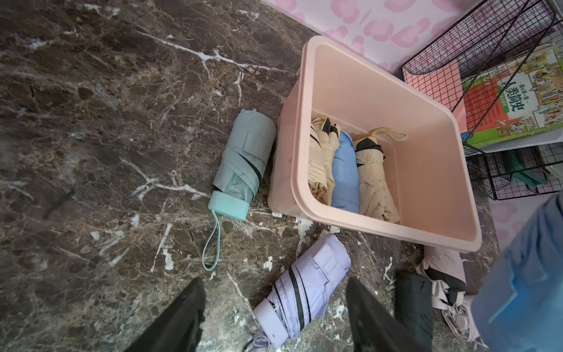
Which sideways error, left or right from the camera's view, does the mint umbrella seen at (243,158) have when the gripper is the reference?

Left

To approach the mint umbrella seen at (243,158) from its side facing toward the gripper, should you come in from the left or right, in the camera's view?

Right

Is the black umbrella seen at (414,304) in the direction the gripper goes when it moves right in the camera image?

Yes

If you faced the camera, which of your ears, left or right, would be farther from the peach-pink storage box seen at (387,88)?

Right

